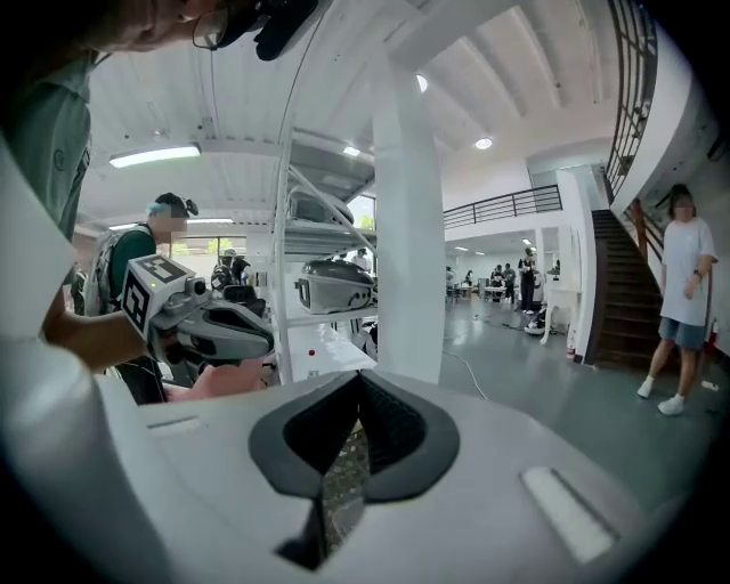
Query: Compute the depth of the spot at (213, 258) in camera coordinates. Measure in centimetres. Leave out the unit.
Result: 416.6
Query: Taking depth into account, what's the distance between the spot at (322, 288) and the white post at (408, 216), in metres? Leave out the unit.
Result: 0.499
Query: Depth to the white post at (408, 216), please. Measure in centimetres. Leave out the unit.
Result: 64.1
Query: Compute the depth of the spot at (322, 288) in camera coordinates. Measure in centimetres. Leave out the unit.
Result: 80.5
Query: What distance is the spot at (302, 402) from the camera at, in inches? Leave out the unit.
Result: 2.6
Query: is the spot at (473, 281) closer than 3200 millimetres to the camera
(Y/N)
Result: N
